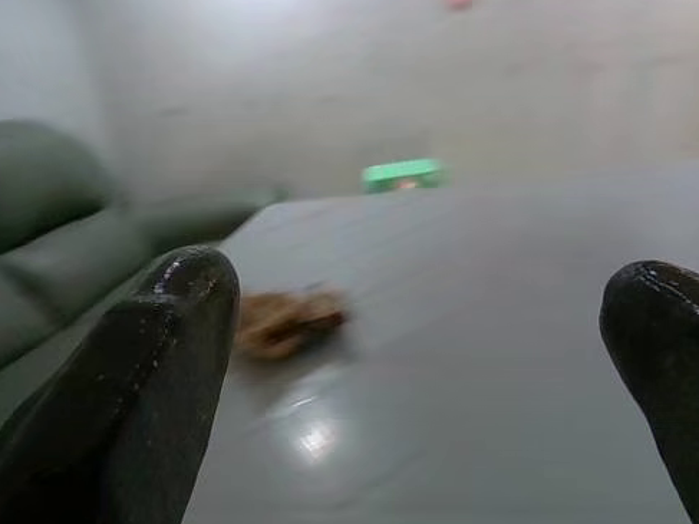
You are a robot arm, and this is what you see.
Depth to the surface at [142, 392], please.
A. 1.6 cm
B. 3.3 cm
C. 6.7 cm
D. 0.8 cm
Answer: C.
Let me know the depth of the surface at [184, 493].
A. 4.9 cm
B. 7.9 cm
Answer: B.
Camera distance of the surface at [214, 290]?
A. 5.2 cm
B. 16.9 cm
C. 30.4 cm
D. 9.3 cm
Answer: D.
How far is the surface at [472, 240] from where the picture was taken?
A. 148.2 cm
B. 85.0 cm
C. 48.7 cm
Answer: B.
how much behind the surface at [125, 381] is the surface at [325, 303]
A. 36.3 cm
B. 80.4 cm
C. 54.0 cm
D. 24.4 cm
Answer: C.
